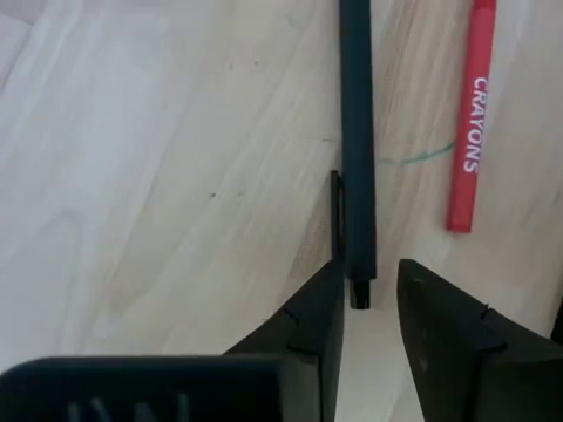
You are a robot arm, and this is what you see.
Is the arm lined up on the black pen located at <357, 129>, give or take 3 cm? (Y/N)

N

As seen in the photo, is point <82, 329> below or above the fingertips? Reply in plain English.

In the photo, point <82, 329> is below the fingertips.

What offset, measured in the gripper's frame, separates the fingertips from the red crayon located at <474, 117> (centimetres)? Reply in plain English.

To bring the fingertips to the red crayon located at <474, 117>, the gripper must move 3.5 cm to the right, 4.3 cm up and 2.9 cm forward.

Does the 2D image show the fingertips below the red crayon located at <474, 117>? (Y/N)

Y.

